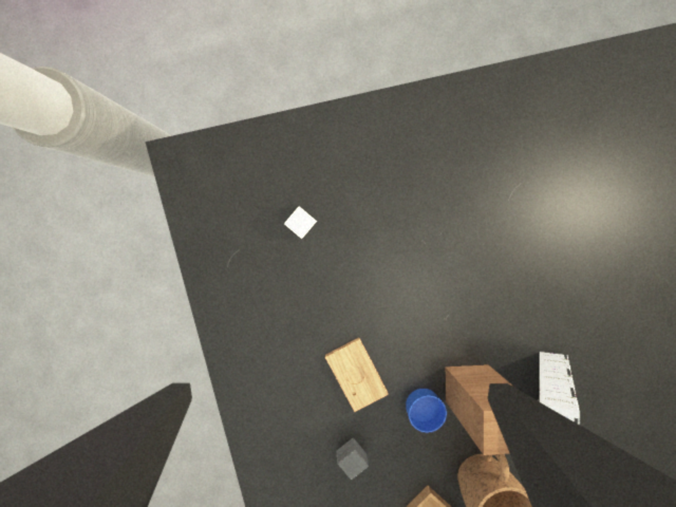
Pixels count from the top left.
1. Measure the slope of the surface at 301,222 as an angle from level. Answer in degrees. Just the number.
0
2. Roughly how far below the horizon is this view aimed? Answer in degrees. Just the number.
84
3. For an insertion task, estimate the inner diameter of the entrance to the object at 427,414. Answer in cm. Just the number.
5
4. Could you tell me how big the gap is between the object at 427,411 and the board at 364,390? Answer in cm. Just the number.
3
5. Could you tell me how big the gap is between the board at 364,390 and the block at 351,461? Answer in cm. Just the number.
4
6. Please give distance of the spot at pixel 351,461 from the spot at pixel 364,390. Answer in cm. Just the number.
9
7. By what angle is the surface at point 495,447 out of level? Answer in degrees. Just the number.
0
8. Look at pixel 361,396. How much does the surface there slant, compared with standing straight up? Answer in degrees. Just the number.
89
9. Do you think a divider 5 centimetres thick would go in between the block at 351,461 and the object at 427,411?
yep
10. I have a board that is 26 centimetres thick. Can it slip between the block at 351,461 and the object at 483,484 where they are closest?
nope
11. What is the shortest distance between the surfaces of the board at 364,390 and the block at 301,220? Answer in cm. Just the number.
15
